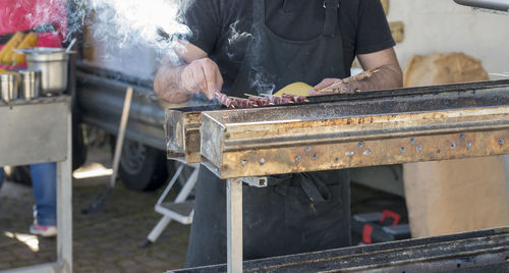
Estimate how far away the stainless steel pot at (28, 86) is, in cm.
393.4
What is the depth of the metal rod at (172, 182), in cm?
518.0
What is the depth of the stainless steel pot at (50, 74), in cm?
402.7
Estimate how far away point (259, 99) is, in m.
1.995
